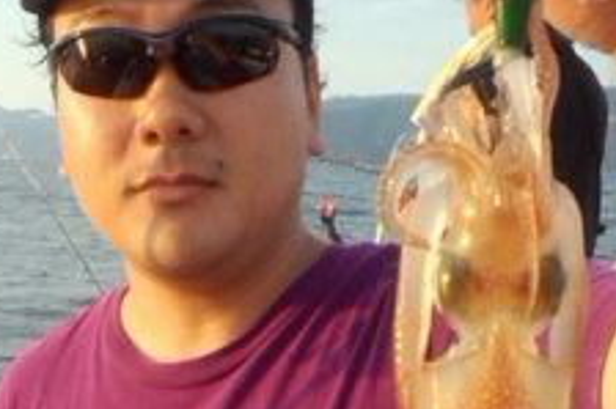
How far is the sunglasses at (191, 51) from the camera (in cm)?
77.5
